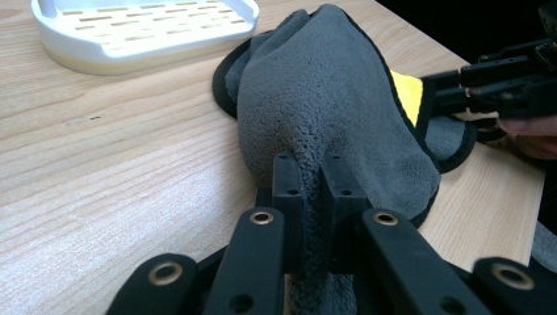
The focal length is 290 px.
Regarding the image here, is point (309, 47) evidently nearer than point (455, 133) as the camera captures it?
Yes

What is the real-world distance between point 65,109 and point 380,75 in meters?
0.193

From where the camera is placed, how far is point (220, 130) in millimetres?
186

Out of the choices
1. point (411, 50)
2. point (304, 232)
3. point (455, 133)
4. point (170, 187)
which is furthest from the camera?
point (411, 50)

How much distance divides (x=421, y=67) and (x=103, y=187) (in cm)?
35.9

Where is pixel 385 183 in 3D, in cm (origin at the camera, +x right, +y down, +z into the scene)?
(6.6, 1.6, 17.3)

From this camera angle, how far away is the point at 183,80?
20.5 centimetres

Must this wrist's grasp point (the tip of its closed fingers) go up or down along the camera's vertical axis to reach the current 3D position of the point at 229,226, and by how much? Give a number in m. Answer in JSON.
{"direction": "down", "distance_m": 0.029}

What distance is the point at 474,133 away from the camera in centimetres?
23.5

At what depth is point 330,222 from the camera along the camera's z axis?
0.083 metres

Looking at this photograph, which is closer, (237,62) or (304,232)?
(304,232)

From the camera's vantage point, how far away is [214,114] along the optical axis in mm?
193

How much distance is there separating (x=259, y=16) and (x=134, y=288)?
0.305m

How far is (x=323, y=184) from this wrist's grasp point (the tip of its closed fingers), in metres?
0.021

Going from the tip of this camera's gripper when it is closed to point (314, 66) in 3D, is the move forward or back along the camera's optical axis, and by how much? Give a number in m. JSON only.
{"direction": "forward", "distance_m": 0.030}

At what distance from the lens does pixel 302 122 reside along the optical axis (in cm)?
11.4

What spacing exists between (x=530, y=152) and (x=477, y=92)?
4.32 inches

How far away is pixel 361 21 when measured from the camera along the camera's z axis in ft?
1.261

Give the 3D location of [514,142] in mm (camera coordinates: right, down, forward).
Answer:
(264, -16, 314)

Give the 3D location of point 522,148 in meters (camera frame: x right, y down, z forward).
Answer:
(0.246, -0.008, 0.283)

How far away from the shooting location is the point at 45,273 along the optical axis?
0.366 ft

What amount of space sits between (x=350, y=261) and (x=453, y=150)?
0.189 meters

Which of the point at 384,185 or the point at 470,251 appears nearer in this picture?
the point at 384,185

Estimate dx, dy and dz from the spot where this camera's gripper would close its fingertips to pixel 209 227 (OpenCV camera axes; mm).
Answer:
(-45, 29, 31)

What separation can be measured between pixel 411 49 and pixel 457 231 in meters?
0.272

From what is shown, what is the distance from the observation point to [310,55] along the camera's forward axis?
14.9 cm

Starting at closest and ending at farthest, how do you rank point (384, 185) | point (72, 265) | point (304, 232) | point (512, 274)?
point (512, 274)
point (304, 232)
point (72, 265)
point (384, 185)
